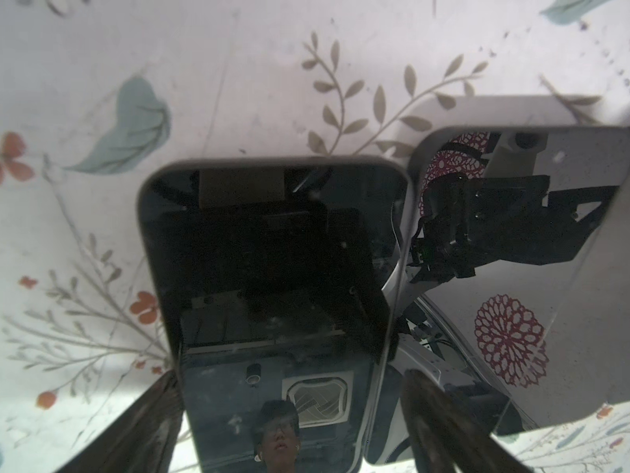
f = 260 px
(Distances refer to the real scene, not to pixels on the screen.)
> I'd like to know the distance between the point at (17, 250) and the point at (436, 280).
12.1 centimetres
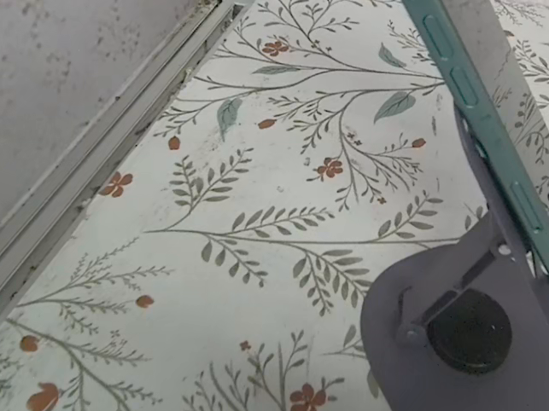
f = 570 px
> I'd like to know the distance between the point at (26, 356) and the point at (8, 98).
15.3 centimetres
